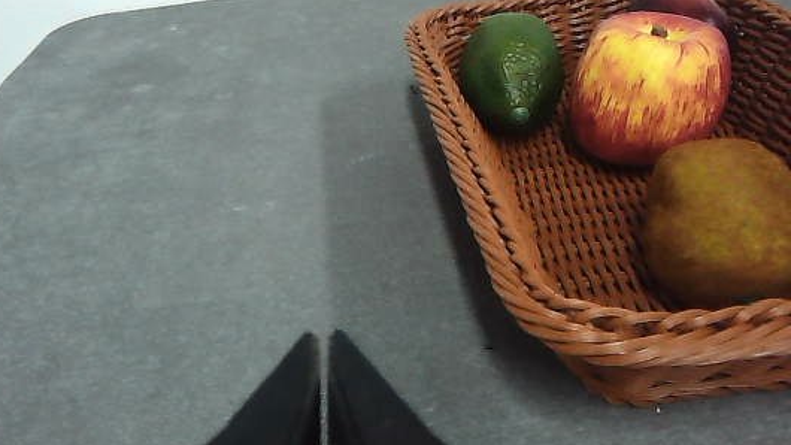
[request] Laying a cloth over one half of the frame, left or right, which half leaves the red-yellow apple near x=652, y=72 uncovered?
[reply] left
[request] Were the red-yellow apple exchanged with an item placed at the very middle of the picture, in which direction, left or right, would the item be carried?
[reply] right
